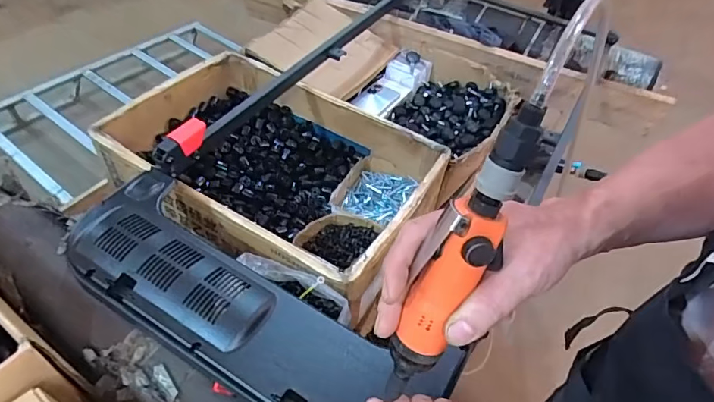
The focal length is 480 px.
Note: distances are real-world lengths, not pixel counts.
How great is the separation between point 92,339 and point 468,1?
1.075 meters

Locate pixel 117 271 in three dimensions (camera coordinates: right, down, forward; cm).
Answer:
(-27.0, 7.9, 53.8)

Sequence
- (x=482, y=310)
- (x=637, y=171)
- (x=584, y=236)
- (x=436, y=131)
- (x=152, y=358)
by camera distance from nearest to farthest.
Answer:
1. (x=482, y=310)
2. (x=584, y=236)
3. (x=637, y=171)
4. (x=152, y=358)
5. (x=436, y=131)

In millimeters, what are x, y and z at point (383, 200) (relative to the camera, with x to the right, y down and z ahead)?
(50, -1, 892)

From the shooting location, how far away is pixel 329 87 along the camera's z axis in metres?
1.048

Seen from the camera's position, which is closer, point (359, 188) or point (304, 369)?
point (304, 369)

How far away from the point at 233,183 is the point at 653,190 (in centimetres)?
69.6

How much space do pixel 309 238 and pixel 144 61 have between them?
6.574ft

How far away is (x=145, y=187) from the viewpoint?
0.652m

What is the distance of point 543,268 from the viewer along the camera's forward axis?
317 millimetres

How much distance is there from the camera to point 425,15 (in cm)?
120.3

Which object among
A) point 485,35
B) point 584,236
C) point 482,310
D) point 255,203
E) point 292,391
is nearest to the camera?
point 482,310

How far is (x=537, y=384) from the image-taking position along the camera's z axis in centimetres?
121.7

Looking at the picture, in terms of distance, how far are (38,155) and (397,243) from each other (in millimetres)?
2089

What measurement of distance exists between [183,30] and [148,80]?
0.381m

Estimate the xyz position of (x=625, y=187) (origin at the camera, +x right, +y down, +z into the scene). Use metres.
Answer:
(0.211, -0.010, 0.373)

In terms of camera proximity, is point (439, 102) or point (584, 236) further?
point (439, 102)

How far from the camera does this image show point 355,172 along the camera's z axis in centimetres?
90.3

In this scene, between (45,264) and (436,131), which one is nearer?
(45,264)

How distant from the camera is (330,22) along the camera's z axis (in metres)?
1.164

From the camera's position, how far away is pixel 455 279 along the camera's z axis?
0.308 metres

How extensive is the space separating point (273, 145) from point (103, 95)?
177.3 centimetres

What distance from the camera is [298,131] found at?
3.181 ft
